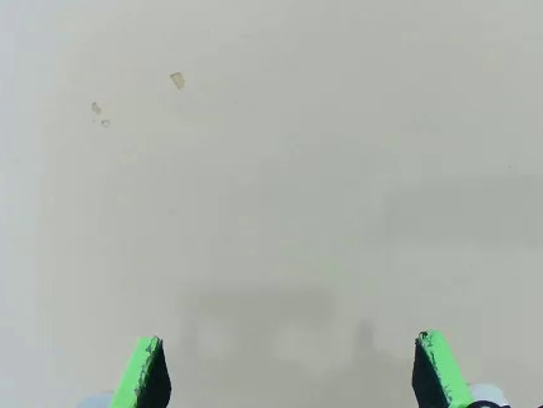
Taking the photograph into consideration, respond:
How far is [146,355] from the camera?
0.400 ft

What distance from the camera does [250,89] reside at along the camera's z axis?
282mm

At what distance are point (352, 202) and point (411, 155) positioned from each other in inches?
1.75

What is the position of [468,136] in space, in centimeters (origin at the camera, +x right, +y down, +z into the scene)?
(11.5, -4.0, 25.0)

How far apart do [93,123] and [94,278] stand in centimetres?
10.6

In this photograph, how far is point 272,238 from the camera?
10.43 inches

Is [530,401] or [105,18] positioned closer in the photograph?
[530,401]

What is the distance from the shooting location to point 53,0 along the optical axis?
331mm

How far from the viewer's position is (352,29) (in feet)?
0.899

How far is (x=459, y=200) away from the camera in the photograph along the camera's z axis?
246 mm

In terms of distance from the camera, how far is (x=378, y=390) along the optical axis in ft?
0.784

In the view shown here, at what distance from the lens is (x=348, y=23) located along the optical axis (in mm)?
275

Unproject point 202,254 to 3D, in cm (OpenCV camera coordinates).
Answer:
(-4.2, 3.0, 27.2)

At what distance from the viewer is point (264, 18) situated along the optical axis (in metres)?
0.287

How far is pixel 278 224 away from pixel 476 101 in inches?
5.52

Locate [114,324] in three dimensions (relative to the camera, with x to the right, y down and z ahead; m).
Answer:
(-0.102, 0.076, 0.277)

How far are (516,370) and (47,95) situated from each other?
1.208ft

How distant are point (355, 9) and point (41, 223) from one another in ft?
0.848

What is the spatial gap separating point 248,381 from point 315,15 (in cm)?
23.1
